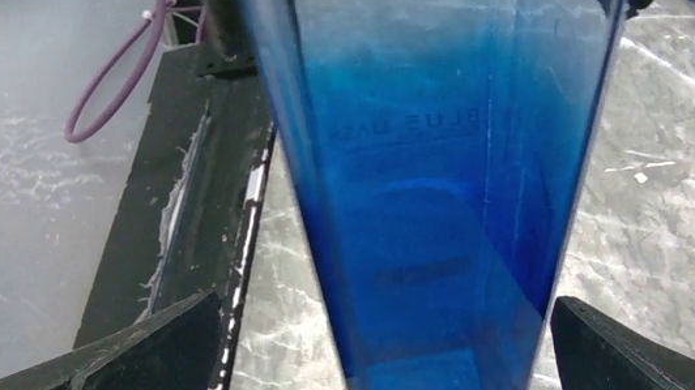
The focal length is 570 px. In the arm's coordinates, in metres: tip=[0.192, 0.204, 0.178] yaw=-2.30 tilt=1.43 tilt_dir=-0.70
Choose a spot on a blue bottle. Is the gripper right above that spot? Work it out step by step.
Blue bottle: pixel (396, 125)
Where the gripper would land: (382, 311)
Gap right in the image ≈ 0.018 m
Gap up in the image ≈ 0.007 m
Image right, in the arm's axes = (cos(yaw), sin(yaw)) = (cos(-2.30), sin(-2.30)) = (-0.666, -0.746)
Image up, in the arm's axes = (-sin(yaw), cos(yaw)) = (0.746, -0.666)
Move = gap right × image right + gap up × image up = 0.018 × (-0.666, -0.746) + 0.007 × (0.746, -0.666) = (-0.007, -0.018) m
Target = tip + move = (0.192, 0.204) + (-0.007, -0.018) = (0.185, 0.186) m
Distance to move = √((-0.007)² + (-0.018)²) = 0.019 m
Lined up (within 0.02 m)? 0.019 < 0.02, so yes
